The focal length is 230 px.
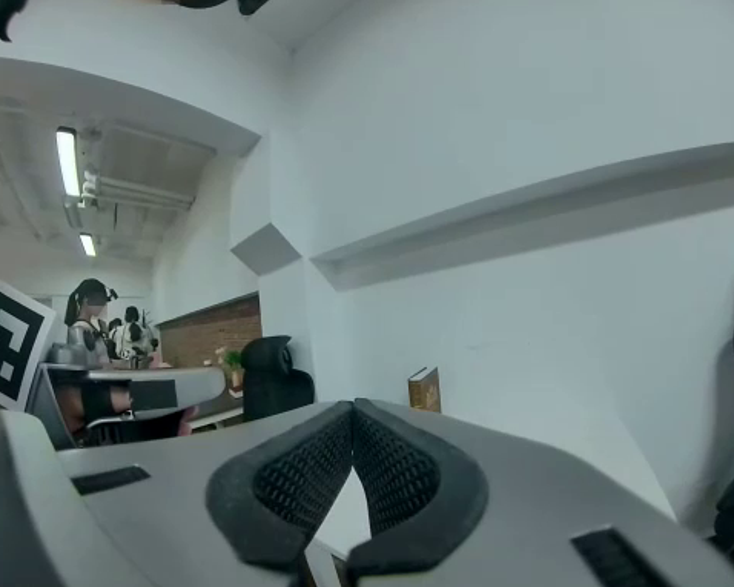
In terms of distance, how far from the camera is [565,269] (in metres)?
0.58

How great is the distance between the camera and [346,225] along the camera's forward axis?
852mm

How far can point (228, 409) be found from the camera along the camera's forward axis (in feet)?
3.67

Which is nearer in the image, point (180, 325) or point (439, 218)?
point (439, 218)

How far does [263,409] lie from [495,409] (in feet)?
2.96

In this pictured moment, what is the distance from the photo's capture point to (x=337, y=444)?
93 millimetres

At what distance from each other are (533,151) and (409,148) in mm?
390

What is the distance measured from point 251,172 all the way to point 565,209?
1.29 metres

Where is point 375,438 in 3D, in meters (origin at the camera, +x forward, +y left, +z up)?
(0.089, -0.004, -0.061)

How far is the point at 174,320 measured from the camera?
282.2cm

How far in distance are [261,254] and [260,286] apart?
208 millimetres

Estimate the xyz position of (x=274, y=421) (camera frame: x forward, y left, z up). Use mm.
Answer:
(88, 39, -55)

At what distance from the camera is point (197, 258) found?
2001mm

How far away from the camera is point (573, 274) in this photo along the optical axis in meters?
0.57

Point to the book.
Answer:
[424,391]

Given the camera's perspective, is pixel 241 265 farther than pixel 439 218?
Yes

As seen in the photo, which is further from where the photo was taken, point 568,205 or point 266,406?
point 266,406

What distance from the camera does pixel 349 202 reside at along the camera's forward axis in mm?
844
